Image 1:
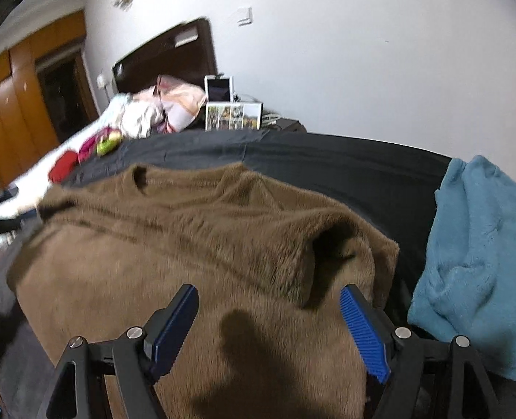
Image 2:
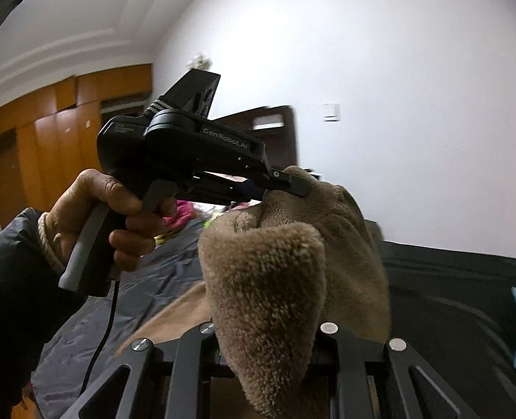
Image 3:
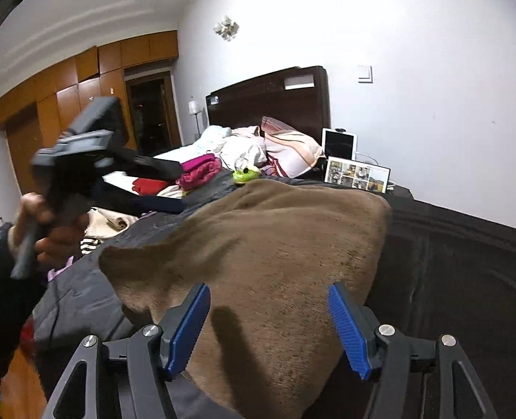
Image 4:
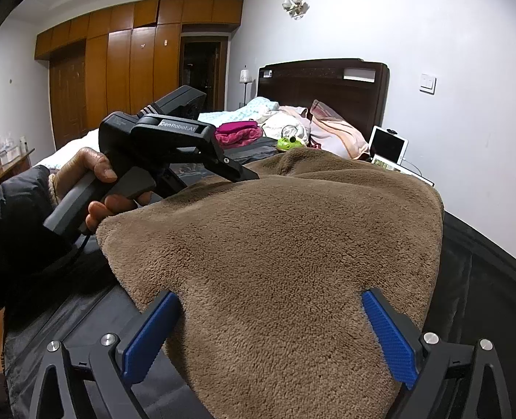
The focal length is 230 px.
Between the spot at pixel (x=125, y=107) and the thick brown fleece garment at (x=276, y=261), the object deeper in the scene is the spot at pixel (x=125, y=107).
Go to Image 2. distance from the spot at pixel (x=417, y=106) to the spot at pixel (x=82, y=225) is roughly 1054 mm
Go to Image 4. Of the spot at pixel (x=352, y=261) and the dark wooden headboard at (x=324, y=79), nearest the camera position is the spot at pixel (x=352, y=261).
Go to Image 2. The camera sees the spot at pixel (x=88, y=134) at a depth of 2506 mm.
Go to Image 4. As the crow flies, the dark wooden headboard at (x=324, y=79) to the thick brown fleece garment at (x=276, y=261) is 1614 mm.
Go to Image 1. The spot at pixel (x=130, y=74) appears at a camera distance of 1613 mm.
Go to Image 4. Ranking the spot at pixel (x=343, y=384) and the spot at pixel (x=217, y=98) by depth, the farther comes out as the spot at pixel (x=217, y=98).
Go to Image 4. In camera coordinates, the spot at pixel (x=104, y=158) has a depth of 173 mm.
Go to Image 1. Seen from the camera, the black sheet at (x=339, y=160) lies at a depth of 327 mm.
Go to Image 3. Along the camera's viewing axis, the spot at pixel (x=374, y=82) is 857 mm out.
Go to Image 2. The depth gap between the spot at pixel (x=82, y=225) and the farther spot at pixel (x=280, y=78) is 1029 mm.
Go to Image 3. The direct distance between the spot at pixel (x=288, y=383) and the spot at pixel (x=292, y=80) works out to 1481 mm.
